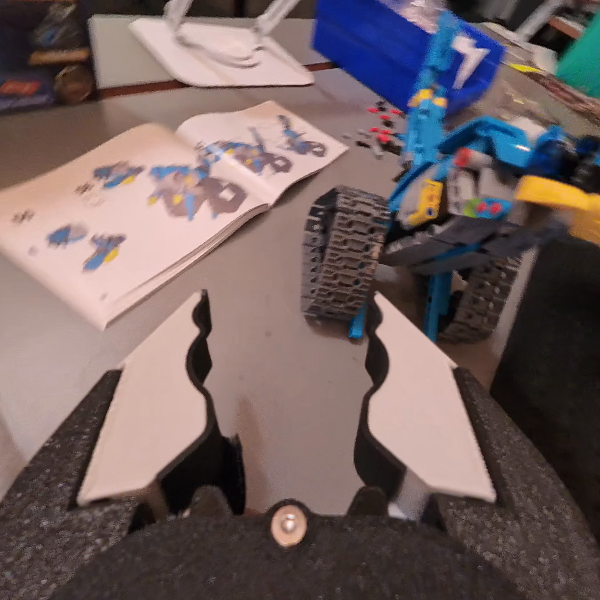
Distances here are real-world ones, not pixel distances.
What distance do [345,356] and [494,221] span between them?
132 mm

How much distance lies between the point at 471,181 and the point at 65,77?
35.8cm

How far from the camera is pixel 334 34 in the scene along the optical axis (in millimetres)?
573

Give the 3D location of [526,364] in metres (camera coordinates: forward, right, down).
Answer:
(0.272, 0.196, 0.057)

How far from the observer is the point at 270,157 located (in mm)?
345

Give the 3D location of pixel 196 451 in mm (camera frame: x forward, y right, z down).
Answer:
(65, -22, 33)

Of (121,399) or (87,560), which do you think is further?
(121,399)

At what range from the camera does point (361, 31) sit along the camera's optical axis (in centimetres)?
54.2

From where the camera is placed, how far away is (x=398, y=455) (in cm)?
6.5

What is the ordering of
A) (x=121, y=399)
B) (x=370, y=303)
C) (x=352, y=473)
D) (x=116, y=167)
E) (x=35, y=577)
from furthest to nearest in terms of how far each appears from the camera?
1. (x=116, y=167)
2. (x=352, y=473)
3. (x=370, y=303)
4. (x=121, y=399)
5. (x=35, y=577)

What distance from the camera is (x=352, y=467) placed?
19.4 centimetres

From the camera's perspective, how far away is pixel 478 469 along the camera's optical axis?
0.062m

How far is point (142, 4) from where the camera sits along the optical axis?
201.1 centimetres

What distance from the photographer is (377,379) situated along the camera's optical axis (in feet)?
0.318

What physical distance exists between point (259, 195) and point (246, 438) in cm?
22.4

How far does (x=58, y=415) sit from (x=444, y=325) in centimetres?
27.5

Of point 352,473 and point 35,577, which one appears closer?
point 35,577

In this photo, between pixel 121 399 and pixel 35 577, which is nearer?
pixel 35 577

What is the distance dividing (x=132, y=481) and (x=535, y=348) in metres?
0.337

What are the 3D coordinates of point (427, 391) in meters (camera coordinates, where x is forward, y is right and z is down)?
(0.081, 0.033, 0.024)

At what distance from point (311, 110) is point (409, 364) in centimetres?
47.4

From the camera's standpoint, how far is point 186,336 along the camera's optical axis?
10.1 cm

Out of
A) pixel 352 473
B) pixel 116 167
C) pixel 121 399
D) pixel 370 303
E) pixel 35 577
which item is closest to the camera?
pixel 35 577
